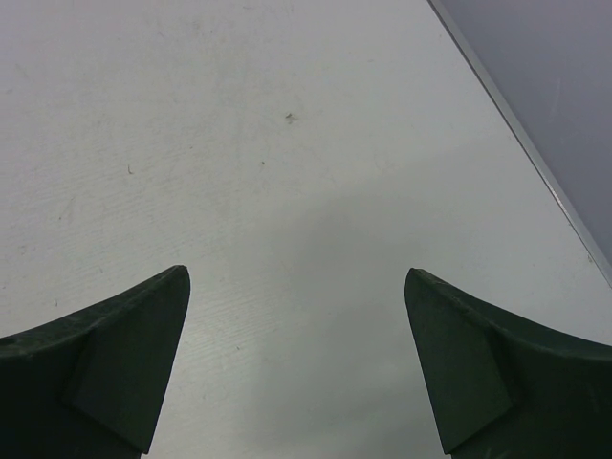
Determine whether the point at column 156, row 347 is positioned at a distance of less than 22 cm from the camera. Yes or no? yes
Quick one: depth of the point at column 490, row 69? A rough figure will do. around 0.38 m
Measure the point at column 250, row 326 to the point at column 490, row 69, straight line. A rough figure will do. around 0.35 m
